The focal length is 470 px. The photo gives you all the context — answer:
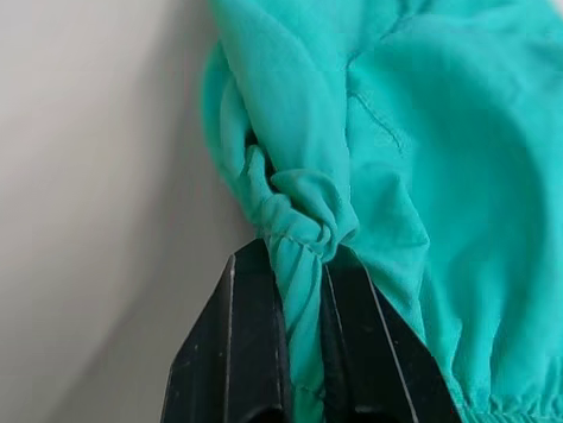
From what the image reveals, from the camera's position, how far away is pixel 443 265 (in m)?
0.116

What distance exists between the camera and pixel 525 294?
0.116 m

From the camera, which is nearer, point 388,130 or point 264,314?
point 264,314

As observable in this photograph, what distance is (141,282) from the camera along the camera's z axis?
124 mm

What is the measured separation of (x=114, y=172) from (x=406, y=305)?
0.093 m

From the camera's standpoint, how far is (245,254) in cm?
7.4

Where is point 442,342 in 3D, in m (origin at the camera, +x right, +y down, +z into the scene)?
(0.036, 0.029, 0.105)

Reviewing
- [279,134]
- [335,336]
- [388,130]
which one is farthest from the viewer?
[388,130]

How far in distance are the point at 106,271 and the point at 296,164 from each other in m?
0.068

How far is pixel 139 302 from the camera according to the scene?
0.399 ft

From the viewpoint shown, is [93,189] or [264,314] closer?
[264,314]

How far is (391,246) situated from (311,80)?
0.041m

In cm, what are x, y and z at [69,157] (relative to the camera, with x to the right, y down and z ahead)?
(-6.5, -1.7, 14.0)

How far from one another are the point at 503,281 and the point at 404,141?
43 millimetres

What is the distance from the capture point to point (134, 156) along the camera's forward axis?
0.144 m

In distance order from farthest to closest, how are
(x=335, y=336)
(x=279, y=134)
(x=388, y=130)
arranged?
(x=388, y=130), (x=279, y=134), (x=335, y=336)

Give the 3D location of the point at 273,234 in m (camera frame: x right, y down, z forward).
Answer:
(-0.001, 0.004, 0.076)

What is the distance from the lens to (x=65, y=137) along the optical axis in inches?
5.64

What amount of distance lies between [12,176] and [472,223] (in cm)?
12.9

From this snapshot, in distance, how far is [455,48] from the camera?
131 mm

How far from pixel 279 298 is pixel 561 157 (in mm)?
99

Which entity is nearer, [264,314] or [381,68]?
[264,314]

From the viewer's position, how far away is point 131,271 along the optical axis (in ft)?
0.410
